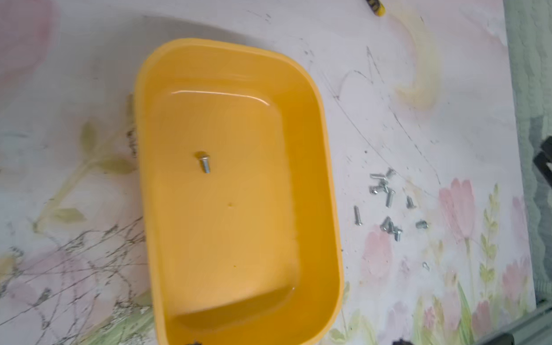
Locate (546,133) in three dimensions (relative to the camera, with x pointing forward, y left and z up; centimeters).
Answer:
(59.8, -57.4, 7.7)

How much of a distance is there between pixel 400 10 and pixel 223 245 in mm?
428

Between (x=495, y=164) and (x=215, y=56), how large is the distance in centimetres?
56.3

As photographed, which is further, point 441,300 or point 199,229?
point 441,300

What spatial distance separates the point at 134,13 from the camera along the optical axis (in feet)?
0.941

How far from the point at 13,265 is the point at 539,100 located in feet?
2.842

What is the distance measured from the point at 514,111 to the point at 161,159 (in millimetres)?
698

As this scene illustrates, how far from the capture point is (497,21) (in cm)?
61.5

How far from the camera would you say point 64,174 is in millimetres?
245

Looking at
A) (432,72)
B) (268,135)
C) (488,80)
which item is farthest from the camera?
(488,80)

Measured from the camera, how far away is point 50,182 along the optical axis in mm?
241

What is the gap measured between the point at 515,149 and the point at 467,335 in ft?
1.238

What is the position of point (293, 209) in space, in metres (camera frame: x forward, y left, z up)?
(0.327, -0.020, -0.039)

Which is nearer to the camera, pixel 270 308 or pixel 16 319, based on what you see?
pixel 16 319

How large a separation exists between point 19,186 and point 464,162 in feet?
1.921

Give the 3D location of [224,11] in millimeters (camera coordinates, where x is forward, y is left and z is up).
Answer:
(328, 52, 156)

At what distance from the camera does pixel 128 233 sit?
25.9cm

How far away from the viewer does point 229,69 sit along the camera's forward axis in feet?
0.916

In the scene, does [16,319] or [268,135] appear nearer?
[16,319]

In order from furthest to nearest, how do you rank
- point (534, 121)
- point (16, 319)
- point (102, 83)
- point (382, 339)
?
point (534, 121)
point (382, 339)
point (102, 83)
point (16, 319)

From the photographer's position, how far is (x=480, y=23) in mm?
582

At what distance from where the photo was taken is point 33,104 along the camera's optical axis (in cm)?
24.4

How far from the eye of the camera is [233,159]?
306 mm
